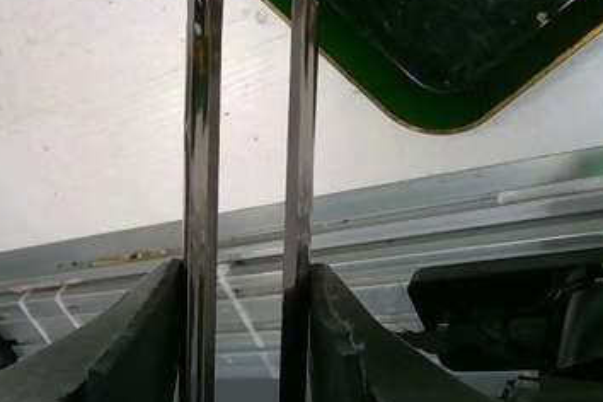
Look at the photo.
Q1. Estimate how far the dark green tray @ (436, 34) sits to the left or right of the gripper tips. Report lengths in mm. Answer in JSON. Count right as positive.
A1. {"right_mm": 75}

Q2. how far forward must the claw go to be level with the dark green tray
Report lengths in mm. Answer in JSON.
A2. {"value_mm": 152}

